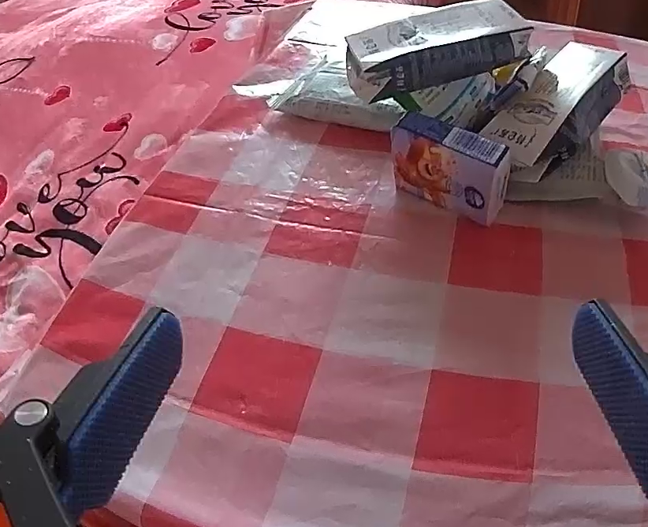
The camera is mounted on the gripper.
- farther from lens, the spot at pixel [538, 479] or the spot at pixel [26, 317]: The spot at pixel [26, 317]
- viewer distance to the spot at pixel [232, 120]: 39.9 centimeters
- the spot at pixel [74, 431] depth (from camera): 7.5 centimeters
- estimated depth of the spot at pixel [128, 91]: 67.2 centimeters
- straight-line distance the spot at pixel [26, 317] to the spot at pixel [556, 198]: 45.4 centimeters
- dist the spot at pixel [80, 476] to the spot at pixel [128, 91]: 71.8 centimeters
- camera-to-spot at pixel [556, 198] distance: 29.3 centimeters
- the spot at pixel [80, 476] z-depth: 7.1 centimeters
